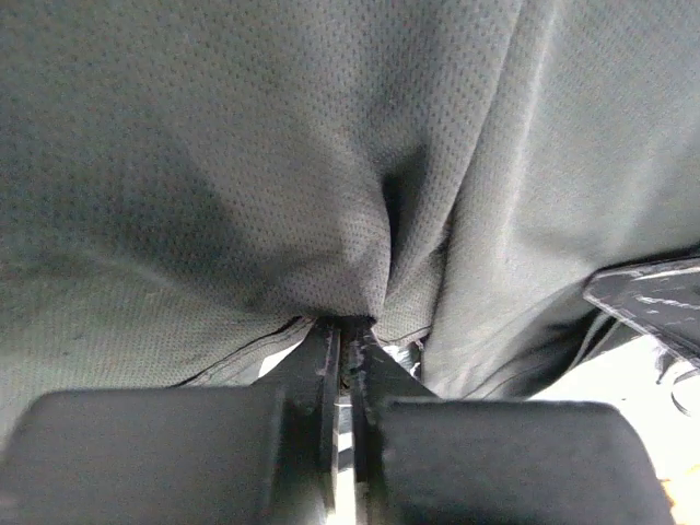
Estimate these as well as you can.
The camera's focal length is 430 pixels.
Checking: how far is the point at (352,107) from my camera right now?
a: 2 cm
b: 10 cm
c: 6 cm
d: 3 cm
b

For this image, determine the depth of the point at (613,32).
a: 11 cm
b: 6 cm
a

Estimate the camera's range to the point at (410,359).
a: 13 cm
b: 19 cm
b

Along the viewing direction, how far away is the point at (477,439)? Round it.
3 cm

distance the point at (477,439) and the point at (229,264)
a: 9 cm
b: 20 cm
a

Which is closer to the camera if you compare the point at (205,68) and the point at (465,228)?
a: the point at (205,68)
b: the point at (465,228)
a

